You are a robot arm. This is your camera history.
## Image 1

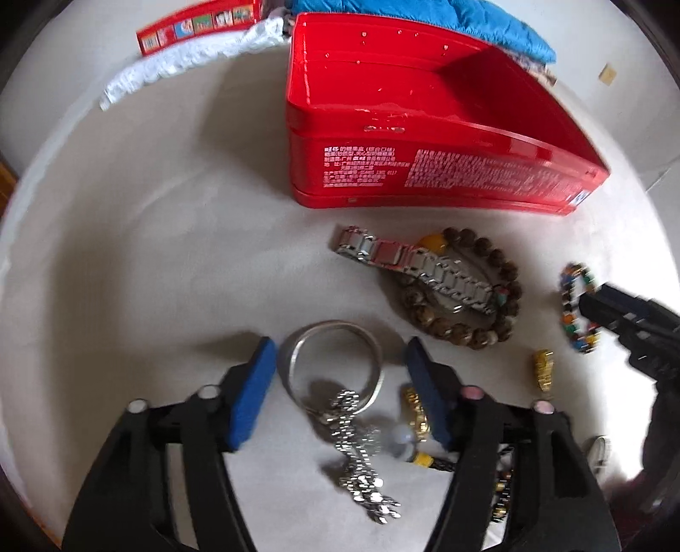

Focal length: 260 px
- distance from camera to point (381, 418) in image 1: 0.111 m
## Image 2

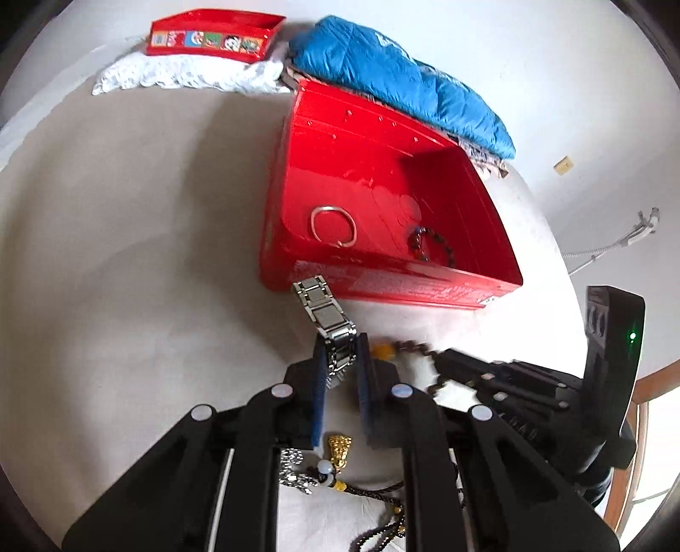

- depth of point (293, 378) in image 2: 0.089 m
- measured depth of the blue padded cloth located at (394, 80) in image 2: 0.318 m
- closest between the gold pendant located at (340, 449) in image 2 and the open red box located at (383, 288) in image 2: the gold pendant
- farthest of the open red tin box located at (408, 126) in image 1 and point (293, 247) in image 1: point (293, 247) in image 1
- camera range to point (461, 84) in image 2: 0.396 m
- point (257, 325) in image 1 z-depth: 0.123 m
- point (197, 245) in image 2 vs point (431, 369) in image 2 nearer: point (197, 245) in image 2
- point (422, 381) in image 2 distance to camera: 0.204 m
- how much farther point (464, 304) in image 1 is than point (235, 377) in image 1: 0.047 m
